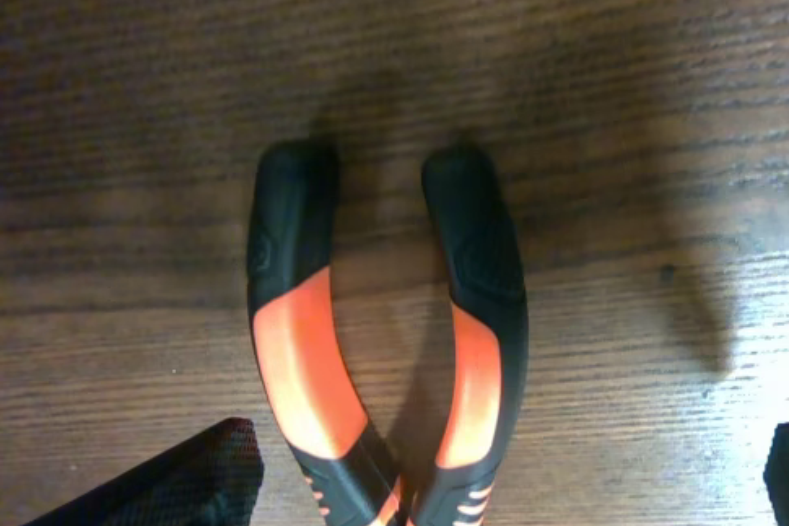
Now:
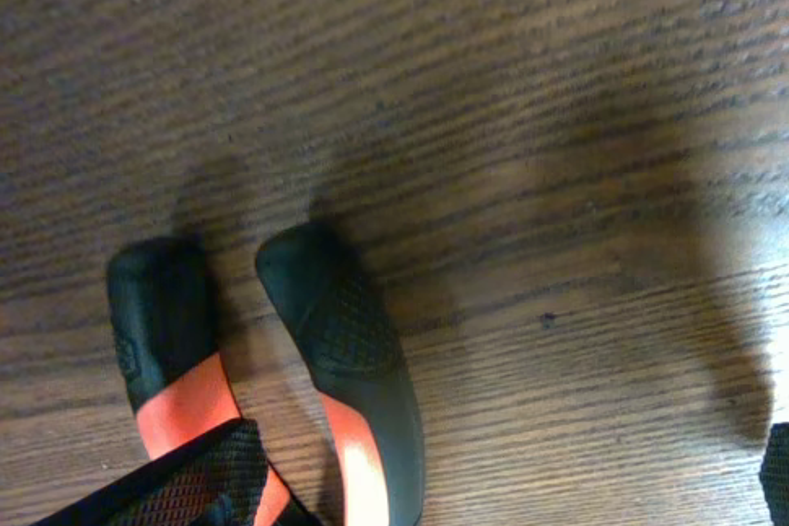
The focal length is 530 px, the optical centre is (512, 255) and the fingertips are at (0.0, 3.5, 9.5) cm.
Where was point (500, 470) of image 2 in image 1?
[584, 413]
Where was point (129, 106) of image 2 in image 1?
[296, 5]
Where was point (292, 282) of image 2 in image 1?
[453, 199]
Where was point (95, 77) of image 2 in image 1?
out of view
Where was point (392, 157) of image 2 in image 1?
[556, 94]
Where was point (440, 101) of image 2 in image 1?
[615, 47]
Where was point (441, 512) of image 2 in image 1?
[517, 449]
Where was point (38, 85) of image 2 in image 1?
out of view
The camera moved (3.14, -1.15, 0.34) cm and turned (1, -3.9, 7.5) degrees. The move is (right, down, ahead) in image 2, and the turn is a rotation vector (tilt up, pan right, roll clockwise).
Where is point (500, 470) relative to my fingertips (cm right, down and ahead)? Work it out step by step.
Match in image 1: (584, 413)
Lens distortion: small
Corrected for the turn = (584, 413) rotated by (-1, 3.9, -7.5) degrees = (643, 412)
Parallax in x = 643 - 500 = 143 px
Pixels from centre = 643 - 512 = 131 px
Depth = (focal length * move right - pixels from centre * move ahead) / parallax = (530 * 3.14 - 131 * 0.34) / 143 = (1664.2 - 44.54) / 143 = 1619.66 / 143 = 11.3 cm
Right of the camera = (x - centre x) * depth / focal length = (500 - 512) * 11.3 / 530 = -0.3 cm
Down from the camera = (y - centre y) * depth / focal length = (470 - 255) * 11.3 / 530 = 4.6 cm
From the fingertips = (right, down, depth) - fingertips = (-0.3, 4.6, 11.3) - (0.0, 3.5, 9.5) = (-0.3, 1.1, 1.8) cm
Would the fingertips close on that exact spot? maybe
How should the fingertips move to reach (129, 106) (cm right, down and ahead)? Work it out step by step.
Match in image 1: (296, 5)
Lens distortion: small
Corrected for the turn = (296, 5) rotated by (-1, 3.9, -7.5) degrees = (310, 50)
Parallax in x = 310 - 129 = 181 px
Pixels from centre = 310 - 512 = -202 px
Depth = (focal length * move right - pixels from centre * move ahead) / parallax = (530 * 3.14 - (-202) * 0.34) / 181 = (1664.2 - (-68.68)) / 181 = 1732.88 / 181 = 9.6 cm
Right of the camera = (x - centre x) * depth / focal length = (129 - 512) * 9.6 / 530 = -6.9 cm
Down from the camera = (y - centre y) * depth / focal length = (106 - 255) * 9.6 / 530 = -2.7 cm
From the fingertips = (right, down, depth) - fingertips = (-6.9, -2.7, 9.6) - (0.0, 3.5, 9.5) = (-6.9, -6.2, 0.1) cm
Would the fingertips close on that exact spot? no
